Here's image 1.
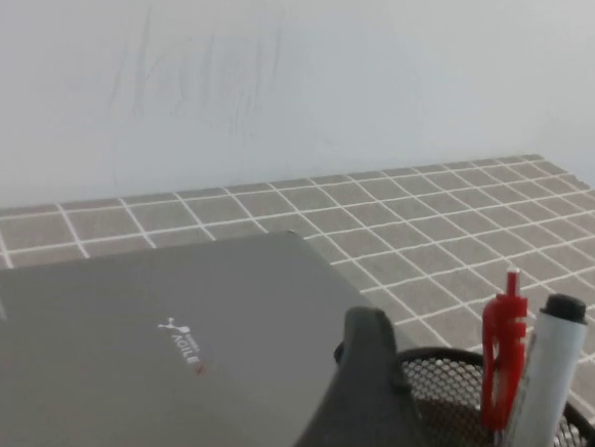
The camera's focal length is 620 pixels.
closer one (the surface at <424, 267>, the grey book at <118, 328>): the grey book at <118, 328>
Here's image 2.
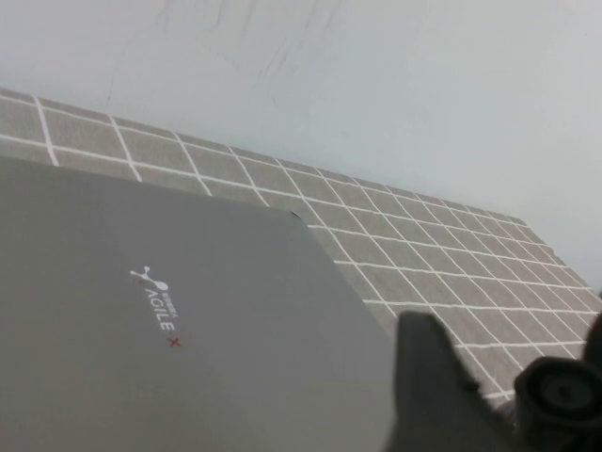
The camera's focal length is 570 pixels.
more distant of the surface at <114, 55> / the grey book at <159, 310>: the surface at <114, 55>
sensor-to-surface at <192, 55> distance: 40.6 cm
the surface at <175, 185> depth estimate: 36.5 cm
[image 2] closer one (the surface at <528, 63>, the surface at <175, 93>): the surface at <175, 93>
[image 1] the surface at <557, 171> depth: 77.1 cm
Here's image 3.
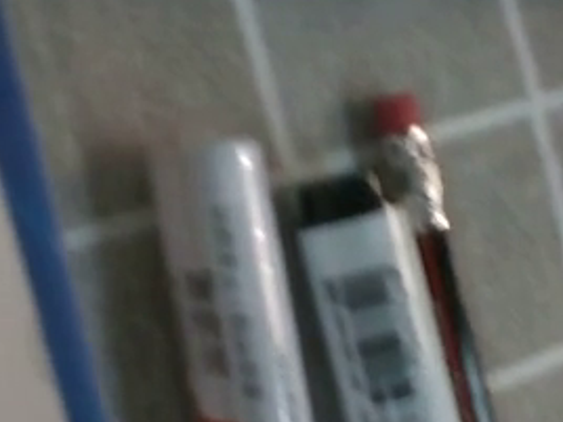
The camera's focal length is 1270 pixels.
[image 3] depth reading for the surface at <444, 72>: 19.9 cm
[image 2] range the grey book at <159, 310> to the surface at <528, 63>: 46.0 cm
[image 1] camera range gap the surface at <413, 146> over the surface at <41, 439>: 38.8 cm
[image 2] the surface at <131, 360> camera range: 22.8 cm
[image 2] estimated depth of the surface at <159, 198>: 34.1 cm
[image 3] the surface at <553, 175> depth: 20.8 cm
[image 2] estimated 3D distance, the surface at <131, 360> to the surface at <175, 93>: 24.7 cm
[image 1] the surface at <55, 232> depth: 45.3 cm
